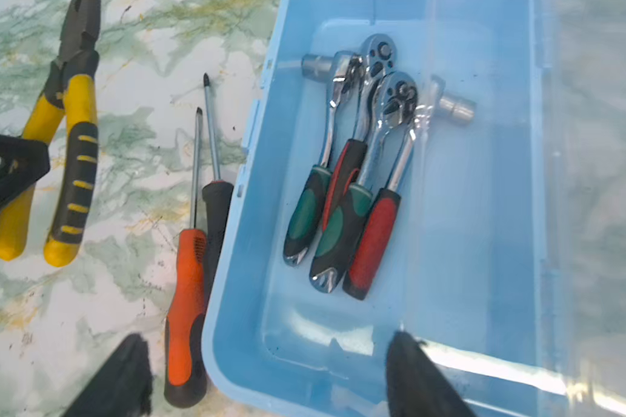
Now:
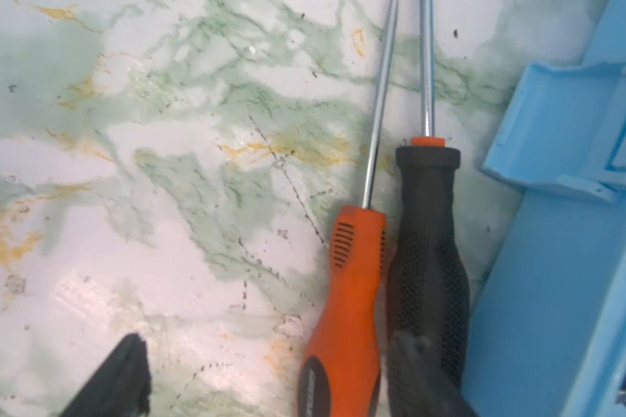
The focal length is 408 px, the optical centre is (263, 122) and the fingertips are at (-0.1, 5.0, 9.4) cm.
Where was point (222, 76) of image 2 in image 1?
[123, 190]
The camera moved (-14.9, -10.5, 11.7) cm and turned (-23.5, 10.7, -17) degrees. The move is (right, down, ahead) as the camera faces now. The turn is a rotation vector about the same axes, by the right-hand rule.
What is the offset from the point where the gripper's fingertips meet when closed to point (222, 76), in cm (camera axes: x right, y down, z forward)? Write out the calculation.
Same point in image 1: (123, 190)
Lens distortion: small
With the camera's turn undone = (123, 190) rotated by (23.5, -10.7, 17) degrees = (34, -43)
Disparity in x = 34 - 222 = -188 px
Pixels from centre = 34 - 263 = -229 px
Depth = (focal length * move right - pixels from centre * move ahead) / disparity = (408 * (-14.9) - (-229) * 11.7) / (-188) = (-6079.2 - (-2679.3)) / (-188) = -3399.9 / (-188) = 18.1 cm
Right of the camera = (x - centre x) * depth / focal length = (222 - 263) * 18.1 / 408 = -1.8 cm
Down from the camera = (y - centre y) * depth / focal length = (76 - 122) * 18.1 / 408 = -2.0 cm
Offset = (right, down, depth) - fingertips = (-1.8, -2.0, 18.1) - (-0.1, 5.0, 9.4) = (-1.7, -7.0, 8.7) cm
Between the fingers? no
